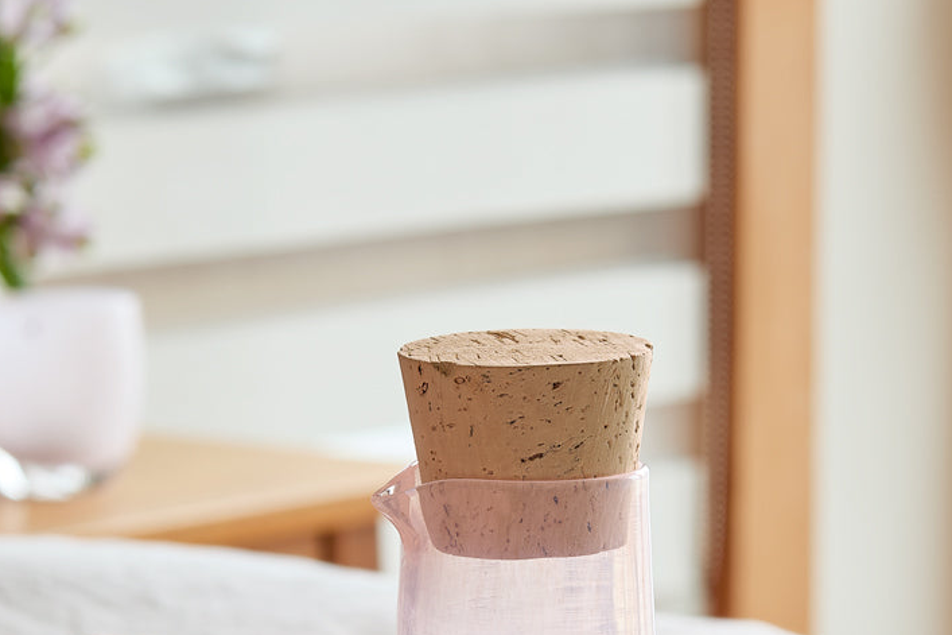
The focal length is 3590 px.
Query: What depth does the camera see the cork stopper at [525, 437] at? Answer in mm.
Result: 805 millimeters, roughly.
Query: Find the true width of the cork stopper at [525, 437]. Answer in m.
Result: Something like 0.058 meters.
